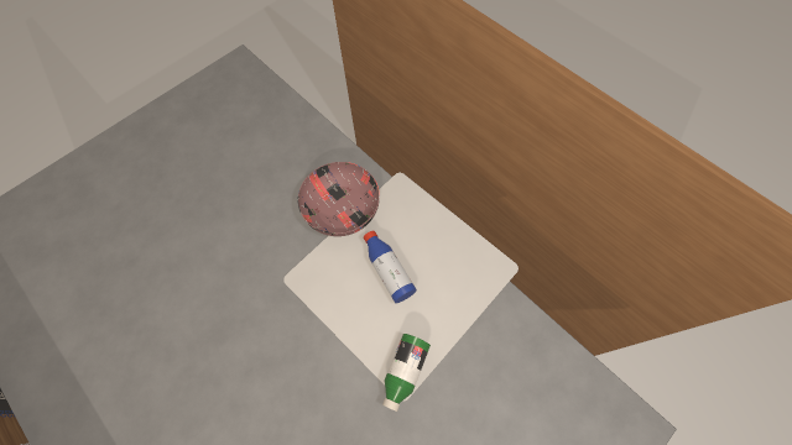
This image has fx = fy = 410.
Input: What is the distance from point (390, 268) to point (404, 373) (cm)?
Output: 20.5 cm
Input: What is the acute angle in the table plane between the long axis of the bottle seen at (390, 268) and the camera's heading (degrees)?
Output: 28 deg
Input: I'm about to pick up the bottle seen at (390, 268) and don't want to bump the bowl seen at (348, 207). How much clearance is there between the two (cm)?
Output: 1.4 cm
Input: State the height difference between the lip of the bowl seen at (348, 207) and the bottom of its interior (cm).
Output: 5.1 cm
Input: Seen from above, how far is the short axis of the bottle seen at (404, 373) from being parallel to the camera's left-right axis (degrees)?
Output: 25 deg
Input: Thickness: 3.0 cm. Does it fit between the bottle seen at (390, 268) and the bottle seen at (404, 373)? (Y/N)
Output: Y
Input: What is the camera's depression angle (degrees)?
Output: 65 deg
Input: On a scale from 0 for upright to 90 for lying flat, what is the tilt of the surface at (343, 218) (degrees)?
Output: 90 deg
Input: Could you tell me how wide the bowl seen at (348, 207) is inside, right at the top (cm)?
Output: 17.7 cm
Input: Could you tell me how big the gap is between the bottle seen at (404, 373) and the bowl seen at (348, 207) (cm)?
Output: 23.6 cm
